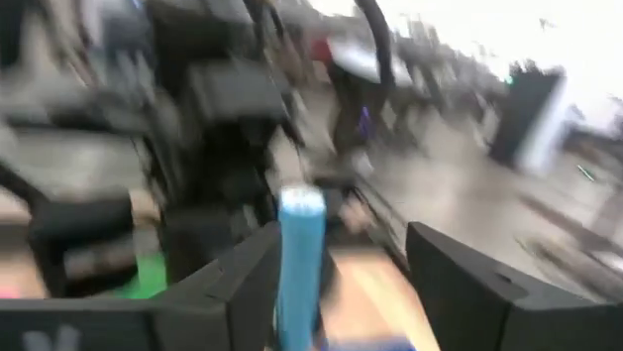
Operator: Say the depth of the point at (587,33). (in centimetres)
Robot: 381.3 cm
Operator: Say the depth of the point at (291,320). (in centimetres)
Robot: 13.8 cm
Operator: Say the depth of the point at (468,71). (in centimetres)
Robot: 444.9 cm
